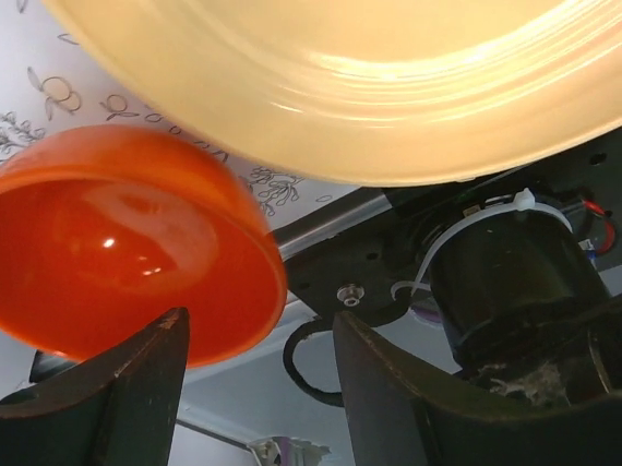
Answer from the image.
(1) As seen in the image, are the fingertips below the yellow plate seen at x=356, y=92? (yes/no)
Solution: Yes.
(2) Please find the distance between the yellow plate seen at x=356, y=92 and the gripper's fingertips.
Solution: 7.9 cm.
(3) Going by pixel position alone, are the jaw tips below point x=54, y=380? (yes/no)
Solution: No.
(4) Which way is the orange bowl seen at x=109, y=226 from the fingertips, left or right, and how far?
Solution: 6.2 cm to the left, more or less.
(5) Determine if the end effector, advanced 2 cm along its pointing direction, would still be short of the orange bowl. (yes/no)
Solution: Yes.
